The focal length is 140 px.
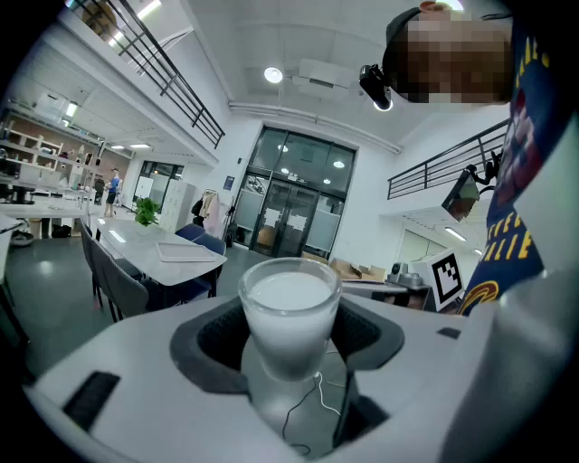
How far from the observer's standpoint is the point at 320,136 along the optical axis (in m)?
4.188

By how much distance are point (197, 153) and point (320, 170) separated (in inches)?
152.32

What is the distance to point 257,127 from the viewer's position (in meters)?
4.075

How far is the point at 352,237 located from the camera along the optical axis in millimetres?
4115

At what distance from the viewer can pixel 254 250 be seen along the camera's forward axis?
4455 millimetres

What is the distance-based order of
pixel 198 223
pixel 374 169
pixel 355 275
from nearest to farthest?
pixel 355 275, pixel 198 223, pixel 374 169

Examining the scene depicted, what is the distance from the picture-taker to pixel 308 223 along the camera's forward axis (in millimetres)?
4407

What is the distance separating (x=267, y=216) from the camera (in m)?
4.430

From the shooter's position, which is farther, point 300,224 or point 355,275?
point 300,224

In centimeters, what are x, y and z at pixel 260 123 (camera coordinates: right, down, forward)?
(-102.4, -370.8, 407.1)

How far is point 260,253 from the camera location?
4.451 m

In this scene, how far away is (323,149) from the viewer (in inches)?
173.46

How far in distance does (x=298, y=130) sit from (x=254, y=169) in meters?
2.094

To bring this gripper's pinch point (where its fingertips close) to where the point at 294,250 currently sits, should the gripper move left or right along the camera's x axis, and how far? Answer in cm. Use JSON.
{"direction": "right", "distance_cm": 16.4}

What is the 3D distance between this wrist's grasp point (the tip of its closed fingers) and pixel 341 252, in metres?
4.400

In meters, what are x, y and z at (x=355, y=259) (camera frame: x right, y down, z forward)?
(2.133, 0.996, 4.122)

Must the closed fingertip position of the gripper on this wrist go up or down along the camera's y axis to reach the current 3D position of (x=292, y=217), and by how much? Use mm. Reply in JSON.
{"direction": "up", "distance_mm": 411}

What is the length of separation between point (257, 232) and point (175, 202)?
2.955m

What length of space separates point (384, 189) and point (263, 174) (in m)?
4.160

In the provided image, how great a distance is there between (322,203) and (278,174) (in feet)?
5.812

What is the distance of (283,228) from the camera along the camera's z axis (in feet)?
14.517

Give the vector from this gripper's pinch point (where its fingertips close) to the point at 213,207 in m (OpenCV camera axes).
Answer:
(-2.233, -0.673, 3.618)

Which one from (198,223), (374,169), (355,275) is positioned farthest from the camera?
(374,169)

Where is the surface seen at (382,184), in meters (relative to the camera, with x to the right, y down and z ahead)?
(3.172, -1.488, 4.029)

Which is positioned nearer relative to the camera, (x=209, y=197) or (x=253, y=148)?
(x=209, y=197)

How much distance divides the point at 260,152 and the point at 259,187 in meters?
1.345
